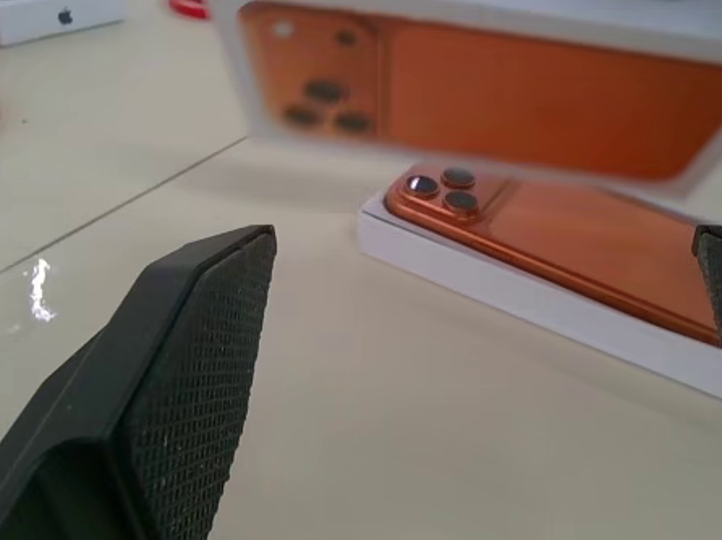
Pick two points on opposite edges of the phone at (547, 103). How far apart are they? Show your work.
Physical size ~ 15.2 cm
Endpoints: (250, 62), (721, 127)
Size in pixels = sqrt((721 - 250)**2 + (127 - 62)**2) = 475 px
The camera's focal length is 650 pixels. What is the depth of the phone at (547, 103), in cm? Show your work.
Depth = focal length * physical size / size in pixels = 650 * 15.2 / 475 = 20.8 cm
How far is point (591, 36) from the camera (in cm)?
17.6
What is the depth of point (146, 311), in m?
0.069
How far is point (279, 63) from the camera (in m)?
0.204
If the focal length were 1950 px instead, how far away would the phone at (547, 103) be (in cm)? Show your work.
Depth = focal length * physical size / size in pixels = 1950 * 15.2 / 475 = 62.4 cm
